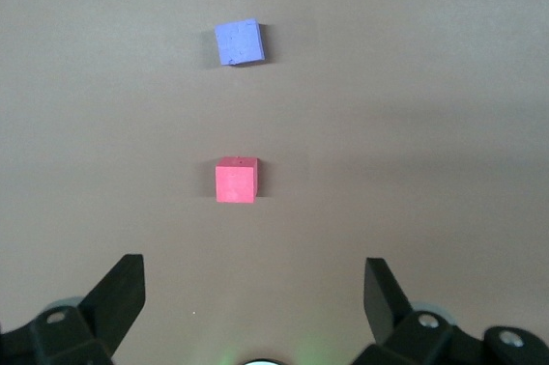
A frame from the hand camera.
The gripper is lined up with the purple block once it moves 4.6 centimeters to the left and 16.5 centimeters up.
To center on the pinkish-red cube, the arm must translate left.
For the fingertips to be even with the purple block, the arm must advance 39.9 centimeters.
